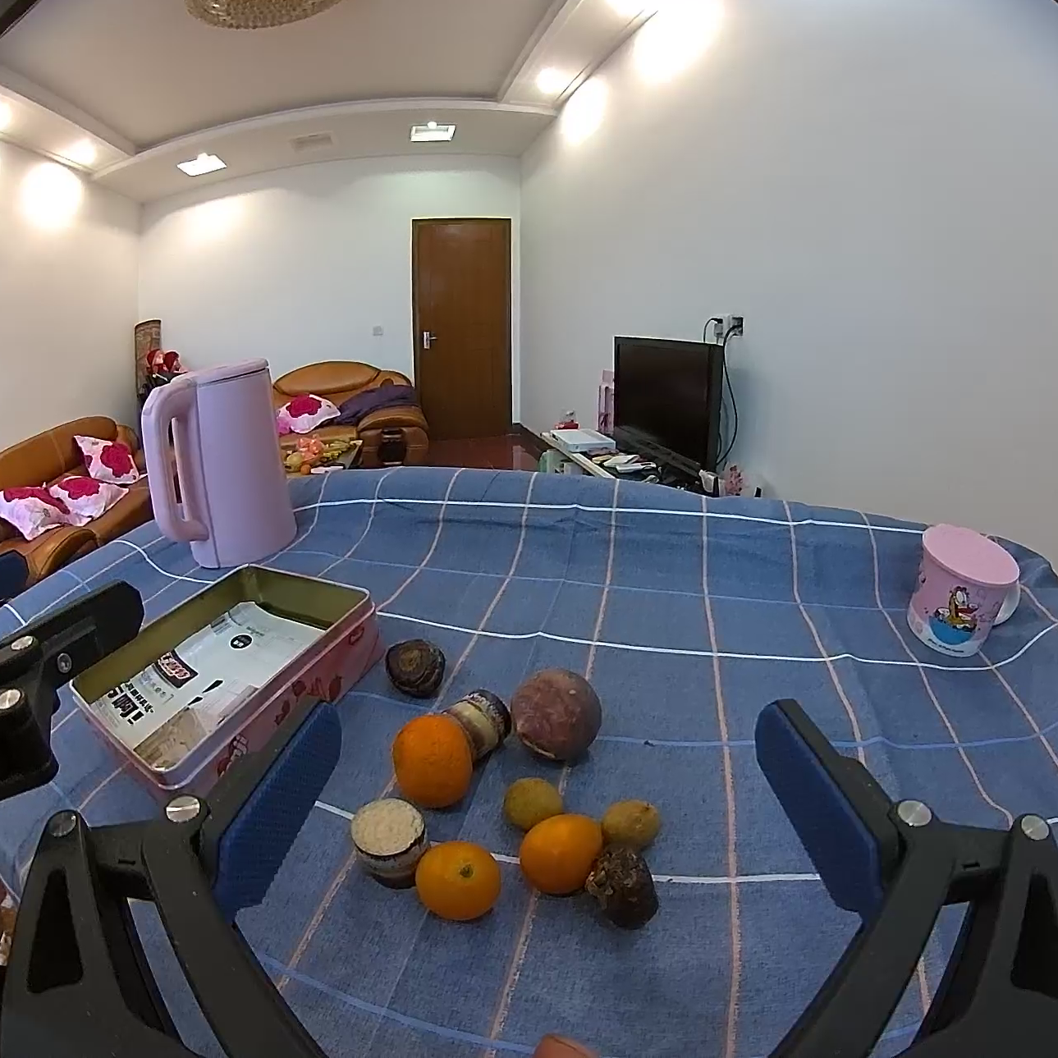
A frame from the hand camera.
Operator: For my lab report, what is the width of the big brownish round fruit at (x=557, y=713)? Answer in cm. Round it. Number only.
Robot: 5
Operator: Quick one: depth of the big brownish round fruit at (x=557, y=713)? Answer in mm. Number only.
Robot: 248
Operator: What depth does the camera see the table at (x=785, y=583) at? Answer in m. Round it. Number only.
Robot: 0.44
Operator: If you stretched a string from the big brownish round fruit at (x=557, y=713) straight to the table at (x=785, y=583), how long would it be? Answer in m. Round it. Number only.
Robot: 0.29
